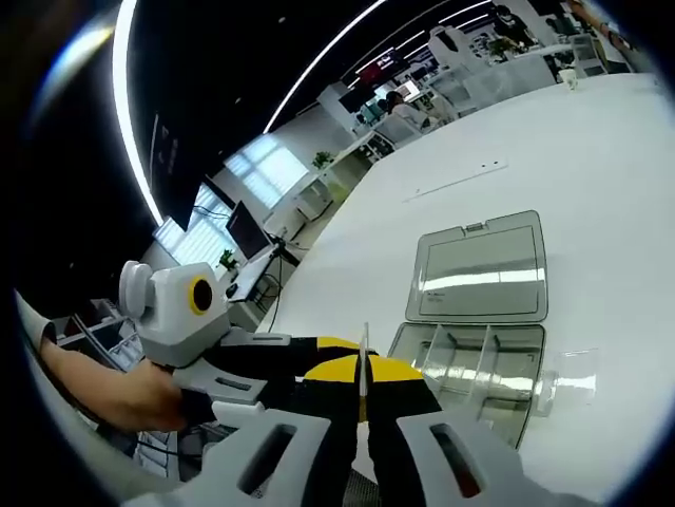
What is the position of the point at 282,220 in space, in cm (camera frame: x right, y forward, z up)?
(-152.5, 443.2, 77.6)

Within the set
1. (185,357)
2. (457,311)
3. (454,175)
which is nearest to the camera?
(185,357)

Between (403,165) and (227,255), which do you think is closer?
(403,165)

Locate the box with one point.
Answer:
(475, 364)

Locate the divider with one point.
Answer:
(364, 354)

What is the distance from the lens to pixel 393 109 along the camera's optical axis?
1.797m

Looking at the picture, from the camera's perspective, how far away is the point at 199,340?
11.8cm

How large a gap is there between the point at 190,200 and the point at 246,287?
1.497 ft

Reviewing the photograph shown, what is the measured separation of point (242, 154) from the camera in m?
4.039

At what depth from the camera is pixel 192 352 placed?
0.355 ft

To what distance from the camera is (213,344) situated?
0.135 metres

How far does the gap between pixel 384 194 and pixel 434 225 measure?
374 millimetres

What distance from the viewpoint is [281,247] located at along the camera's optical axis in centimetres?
88.6

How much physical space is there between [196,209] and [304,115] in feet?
11.595

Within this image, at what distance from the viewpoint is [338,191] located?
3959mm

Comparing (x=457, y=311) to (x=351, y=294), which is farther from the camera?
(x=351, y=294)

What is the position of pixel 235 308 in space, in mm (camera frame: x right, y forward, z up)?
(-1296, 2121, -558)

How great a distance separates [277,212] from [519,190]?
457.6 centimetres

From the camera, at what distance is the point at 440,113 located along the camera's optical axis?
6.237ft
